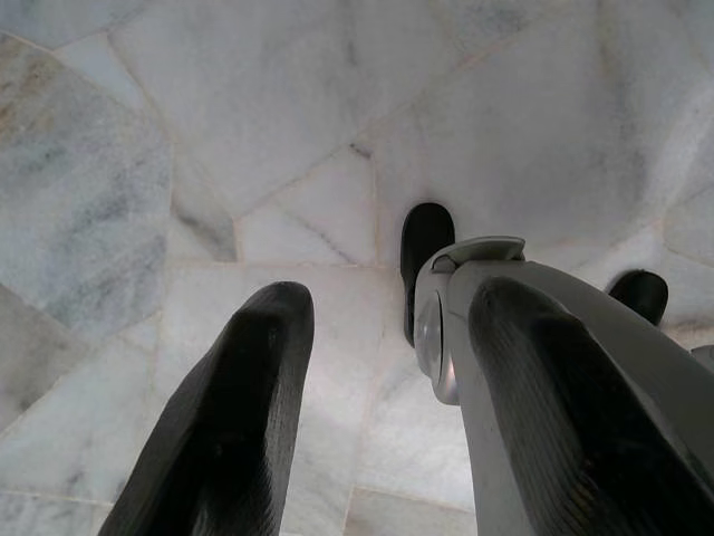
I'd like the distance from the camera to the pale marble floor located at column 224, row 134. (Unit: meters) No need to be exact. 0.64 m.
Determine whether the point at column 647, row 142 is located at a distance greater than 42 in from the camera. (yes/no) No.
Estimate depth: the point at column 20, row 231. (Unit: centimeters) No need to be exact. 68 cm.
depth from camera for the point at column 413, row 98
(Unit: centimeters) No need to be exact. 62 cm.
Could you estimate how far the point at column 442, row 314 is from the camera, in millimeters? 283 mm.
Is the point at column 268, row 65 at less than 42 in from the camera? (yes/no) Yes.
